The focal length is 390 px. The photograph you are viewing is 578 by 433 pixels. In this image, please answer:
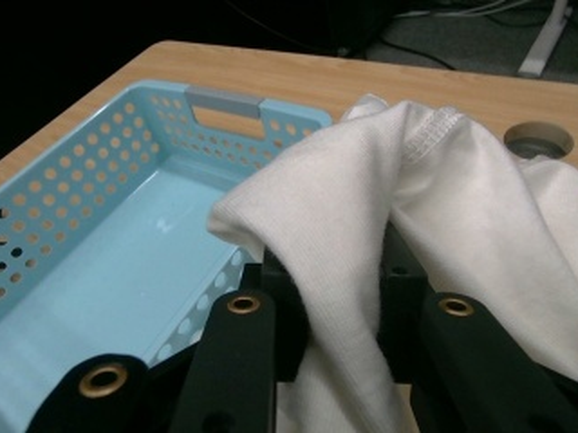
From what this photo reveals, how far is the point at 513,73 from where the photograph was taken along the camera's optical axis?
132.8cm

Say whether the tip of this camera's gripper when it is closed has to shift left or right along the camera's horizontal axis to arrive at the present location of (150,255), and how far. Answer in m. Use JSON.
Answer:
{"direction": "left", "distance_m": 0.124}

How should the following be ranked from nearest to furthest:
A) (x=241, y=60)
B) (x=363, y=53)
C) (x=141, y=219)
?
(x=141, y=219) < (x=241, y=60) < (x=363, y=53)

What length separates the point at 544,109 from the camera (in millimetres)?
339

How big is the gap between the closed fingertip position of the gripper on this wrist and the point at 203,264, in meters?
0.213

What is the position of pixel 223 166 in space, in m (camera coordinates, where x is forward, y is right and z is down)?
(0.369, -0.062, -0.047)

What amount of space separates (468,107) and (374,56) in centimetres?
131.7

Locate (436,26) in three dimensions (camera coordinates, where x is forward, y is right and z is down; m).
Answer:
(1.620, 0.613, -0.793)

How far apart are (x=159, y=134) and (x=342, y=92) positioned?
193 millimetres

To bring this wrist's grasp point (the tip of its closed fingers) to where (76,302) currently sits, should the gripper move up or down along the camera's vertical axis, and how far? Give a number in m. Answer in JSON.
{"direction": "down", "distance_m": 0.061}

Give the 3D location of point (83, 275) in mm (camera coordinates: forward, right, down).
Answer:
(326, -170, 49)

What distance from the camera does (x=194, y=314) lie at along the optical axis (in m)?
0.198

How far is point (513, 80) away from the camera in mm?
372

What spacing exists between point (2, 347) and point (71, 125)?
0.303m

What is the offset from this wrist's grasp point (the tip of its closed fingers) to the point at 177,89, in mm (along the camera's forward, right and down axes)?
(219, -103, -114)

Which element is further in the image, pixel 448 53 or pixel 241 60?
pixel 448 53

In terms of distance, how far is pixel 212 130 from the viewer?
0.343 metres

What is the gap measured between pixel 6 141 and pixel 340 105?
0.931 metres

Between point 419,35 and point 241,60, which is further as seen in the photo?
point 419,35

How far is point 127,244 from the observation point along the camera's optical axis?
339mm

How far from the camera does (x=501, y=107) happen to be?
35.2 centimetres

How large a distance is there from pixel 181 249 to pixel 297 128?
0.137 m

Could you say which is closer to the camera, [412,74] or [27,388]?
[27,388]

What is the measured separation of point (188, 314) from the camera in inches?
7.62

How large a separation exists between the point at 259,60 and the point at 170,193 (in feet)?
0.761

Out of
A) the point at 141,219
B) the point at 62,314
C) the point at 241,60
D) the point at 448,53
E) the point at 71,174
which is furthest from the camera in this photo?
the point at 448,53

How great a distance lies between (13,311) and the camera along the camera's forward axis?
316mm
